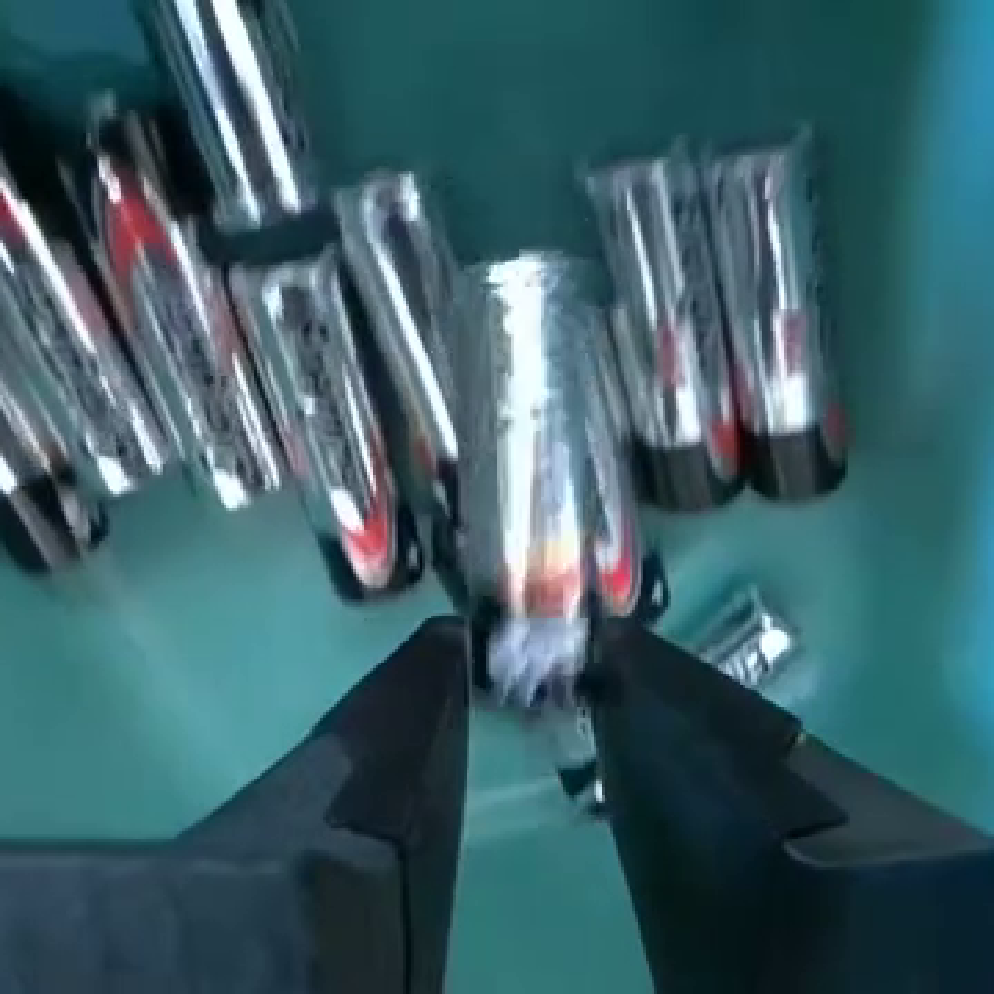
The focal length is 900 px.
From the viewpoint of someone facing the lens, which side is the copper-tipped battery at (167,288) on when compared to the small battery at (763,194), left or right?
right
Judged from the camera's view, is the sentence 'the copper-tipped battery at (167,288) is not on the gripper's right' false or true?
true
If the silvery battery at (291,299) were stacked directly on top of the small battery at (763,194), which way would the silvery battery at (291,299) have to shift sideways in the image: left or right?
right
